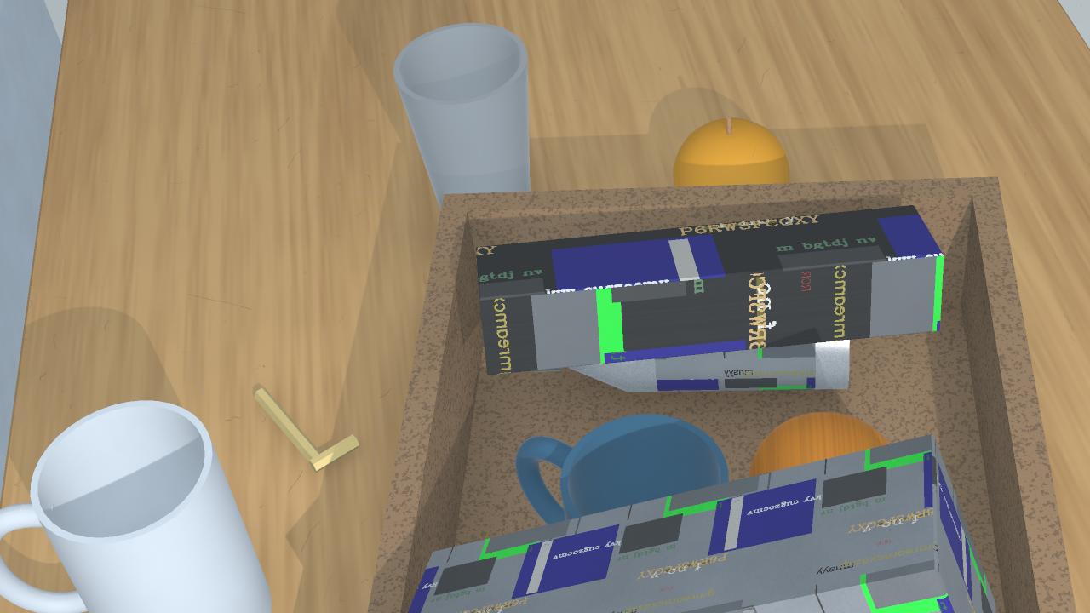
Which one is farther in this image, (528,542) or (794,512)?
(528,542)

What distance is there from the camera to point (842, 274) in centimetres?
68.1

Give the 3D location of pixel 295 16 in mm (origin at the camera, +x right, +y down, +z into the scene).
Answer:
(-160, -186, 1036)

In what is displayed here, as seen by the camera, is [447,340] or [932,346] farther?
[932,346]

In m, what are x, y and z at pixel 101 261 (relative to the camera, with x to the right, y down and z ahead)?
(-0.243, -0.025, 0.888)

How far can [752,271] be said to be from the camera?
67.9 cm

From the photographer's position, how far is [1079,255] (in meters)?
0.809

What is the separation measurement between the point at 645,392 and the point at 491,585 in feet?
0.728

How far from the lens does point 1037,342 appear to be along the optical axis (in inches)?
30.38

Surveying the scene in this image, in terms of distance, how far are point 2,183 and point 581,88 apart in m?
0.706

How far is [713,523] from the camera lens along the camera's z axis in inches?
21.51

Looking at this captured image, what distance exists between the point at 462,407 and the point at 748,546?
24.7 centimetres

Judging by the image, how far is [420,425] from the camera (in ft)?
2.222

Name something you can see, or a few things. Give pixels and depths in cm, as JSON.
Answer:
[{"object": "hex key", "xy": [301, 438], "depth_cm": 77.2}, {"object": "box", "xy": [708, 289], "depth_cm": 68.0}]

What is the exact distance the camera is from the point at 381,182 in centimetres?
90.9

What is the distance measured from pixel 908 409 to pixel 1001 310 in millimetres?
80

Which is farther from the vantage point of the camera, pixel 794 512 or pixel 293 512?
pixel 293 512

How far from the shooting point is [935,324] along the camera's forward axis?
696 millimetres
